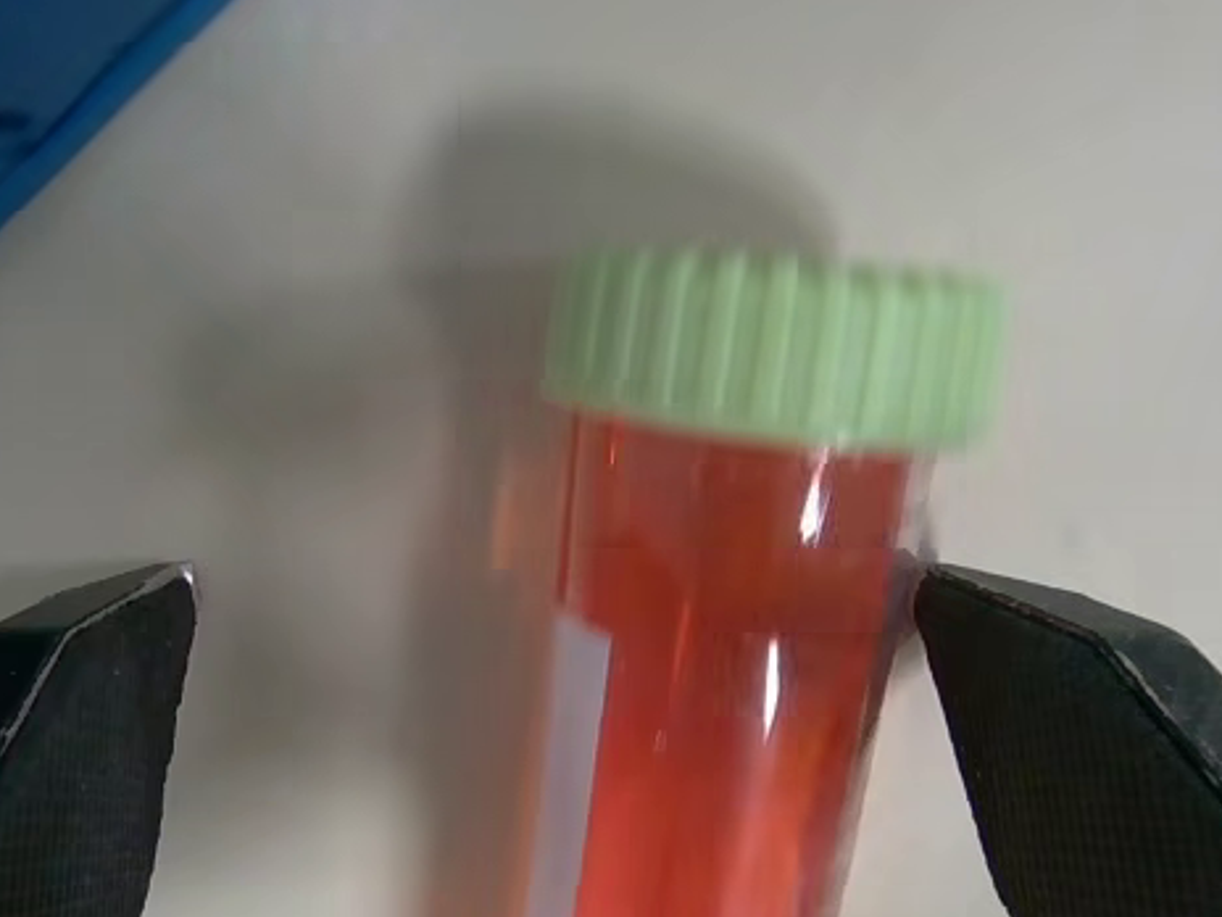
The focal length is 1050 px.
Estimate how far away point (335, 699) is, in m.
0.108
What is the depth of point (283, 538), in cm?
10.4
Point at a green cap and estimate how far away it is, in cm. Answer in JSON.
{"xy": [704, 341], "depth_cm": 7.8}
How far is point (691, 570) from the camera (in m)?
0.085
